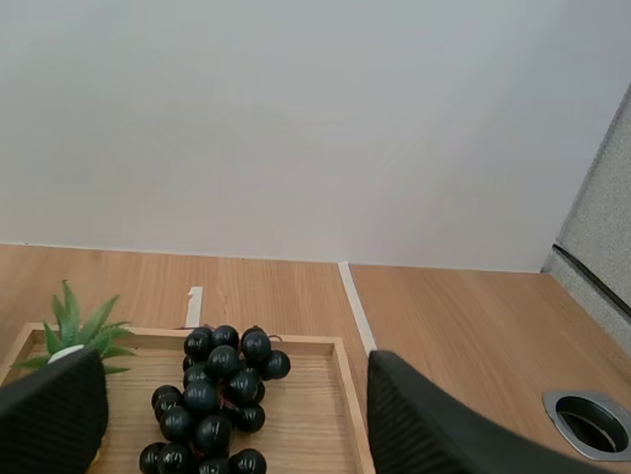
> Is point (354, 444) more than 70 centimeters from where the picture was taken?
no
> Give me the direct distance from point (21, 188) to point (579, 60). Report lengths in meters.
0.576 meters
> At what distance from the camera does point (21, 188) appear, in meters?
0.464 meters
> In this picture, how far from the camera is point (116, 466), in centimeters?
29.4 centimeters
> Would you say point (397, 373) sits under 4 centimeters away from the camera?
no
